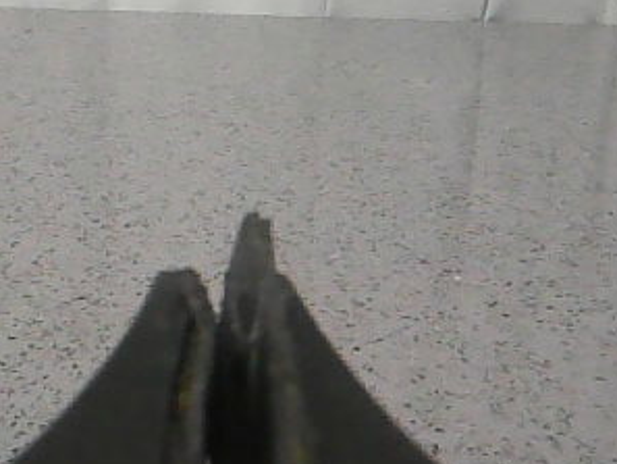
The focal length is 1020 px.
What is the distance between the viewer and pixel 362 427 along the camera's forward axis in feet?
0.29

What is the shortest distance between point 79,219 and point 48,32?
0.31 metres

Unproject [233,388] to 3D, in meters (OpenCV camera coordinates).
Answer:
(-0.008, 0.017, 0.113)

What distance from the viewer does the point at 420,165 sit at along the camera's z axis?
0.48 meters

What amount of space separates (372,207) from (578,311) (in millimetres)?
102

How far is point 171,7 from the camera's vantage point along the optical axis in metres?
0.73

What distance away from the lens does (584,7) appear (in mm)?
752

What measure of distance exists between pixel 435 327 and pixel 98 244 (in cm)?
12.9

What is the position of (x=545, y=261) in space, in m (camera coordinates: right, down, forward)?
(0.087, 0.010, 0.390)

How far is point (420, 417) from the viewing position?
29.5 cm

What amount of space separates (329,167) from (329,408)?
37.9 cm

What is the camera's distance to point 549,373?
1.052 ft

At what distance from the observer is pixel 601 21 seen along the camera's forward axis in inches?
29.89

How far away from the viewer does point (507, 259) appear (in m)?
0.39

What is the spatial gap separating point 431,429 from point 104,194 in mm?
191

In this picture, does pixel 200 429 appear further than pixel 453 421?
No

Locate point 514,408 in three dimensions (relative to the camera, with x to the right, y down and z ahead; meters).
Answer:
(0.058, 0.049, 0.303)

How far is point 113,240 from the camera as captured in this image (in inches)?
15.18

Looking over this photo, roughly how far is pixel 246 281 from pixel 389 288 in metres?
0.24
